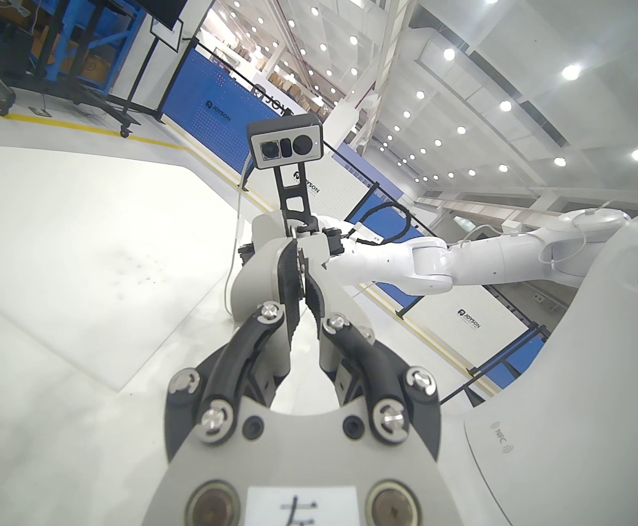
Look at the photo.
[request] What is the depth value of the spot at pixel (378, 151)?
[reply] 6.388 meters
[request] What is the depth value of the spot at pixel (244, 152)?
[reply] 3.221 meters
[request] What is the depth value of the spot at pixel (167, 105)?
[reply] 3.119 meters
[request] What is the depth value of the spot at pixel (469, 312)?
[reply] 3.503 meters
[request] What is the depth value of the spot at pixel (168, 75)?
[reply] 2.898 meters
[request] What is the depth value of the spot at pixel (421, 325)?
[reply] 3.725 meters
